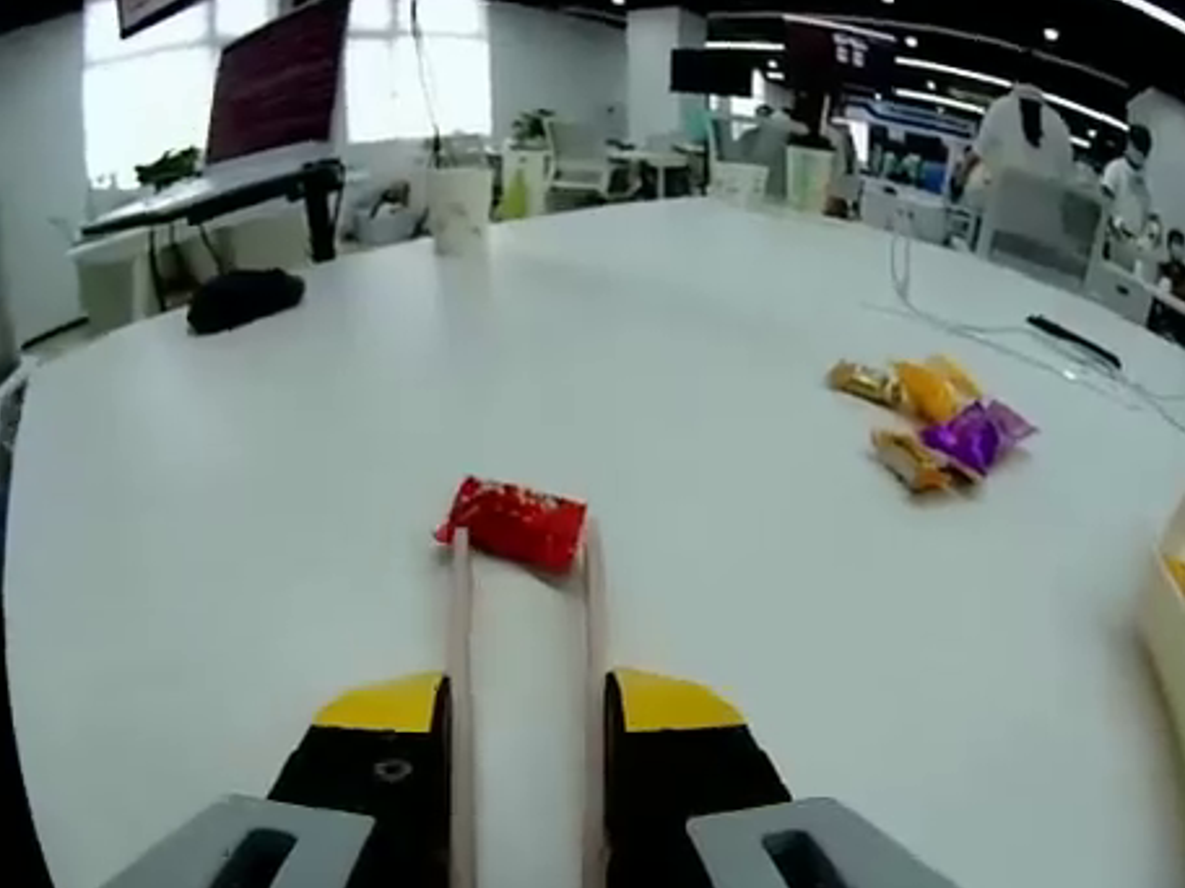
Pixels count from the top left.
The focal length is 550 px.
Operator: Can you estimate how wide the red candy near 515,523 actually is in mm? Just the number.
Robot: 22
Operator: Give me a length estimate for the red candy near 515,523. (Unit: mm) Just the number.
Robot: 39
Operator: i need the depth for the red candy near 515,523
(Unit: mm) Just the number.
Robot: 159
